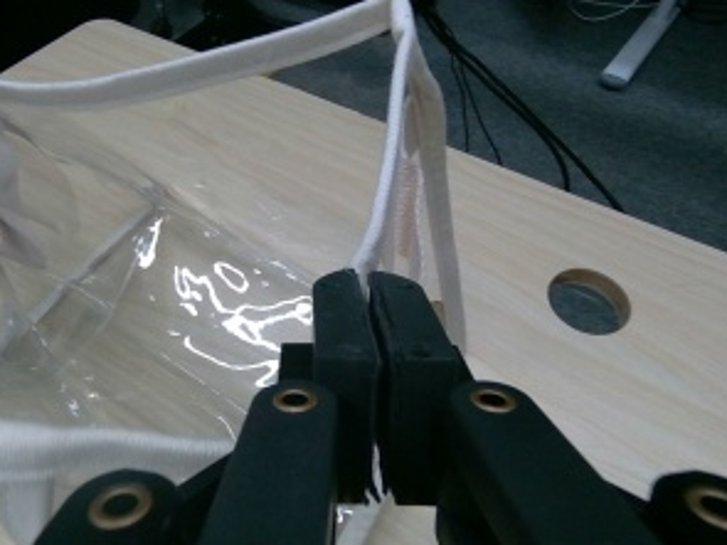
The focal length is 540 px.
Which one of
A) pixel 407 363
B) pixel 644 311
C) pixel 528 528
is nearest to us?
pixel 528 528

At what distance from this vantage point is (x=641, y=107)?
1494 millimetres

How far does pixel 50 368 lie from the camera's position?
309 mm

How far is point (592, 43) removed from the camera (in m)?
1.67

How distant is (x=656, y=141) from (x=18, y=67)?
4.660 feet

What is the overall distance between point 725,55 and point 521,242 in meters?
1.68

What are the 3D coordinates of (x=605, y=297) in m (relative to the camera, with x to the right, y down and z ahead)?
(0.157, 0.016, 0.365)

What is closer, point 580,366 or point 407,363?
point 407,363

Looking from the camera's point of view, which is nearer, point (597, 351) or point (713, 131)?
point (597, 351)

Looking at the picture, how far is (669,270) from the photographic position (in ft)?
1.21

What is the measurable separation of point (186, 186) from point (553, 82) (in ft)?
4.62

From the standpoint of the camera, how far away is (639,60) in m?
1.56

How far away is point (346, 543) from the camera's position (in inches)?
10.22

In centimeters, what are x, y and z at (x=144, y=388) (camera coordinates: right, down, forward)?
(-12.9, 6.8, 30.4)

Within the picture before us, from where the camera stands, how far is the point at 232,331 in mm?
326

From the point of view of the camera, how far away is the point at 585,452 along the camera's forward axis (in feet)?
0.96

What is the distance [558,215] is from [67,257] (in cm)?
34.6

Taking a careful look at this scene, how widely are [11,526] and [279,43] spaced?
0.26 meters

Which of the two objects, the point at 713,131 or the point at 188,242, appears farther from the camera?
the point at 713,131

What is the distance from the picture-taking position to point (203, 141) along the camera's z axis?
43.4 cm

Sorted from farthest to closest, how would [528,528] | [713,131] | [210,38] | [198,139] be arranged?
[210,38], [713,131], [198,139], [528,528]

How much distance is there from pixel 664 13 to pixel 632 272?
5.422 ft

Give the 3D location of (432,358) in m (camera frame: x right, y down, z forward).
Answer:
(0.010, 0.012, 0.076)
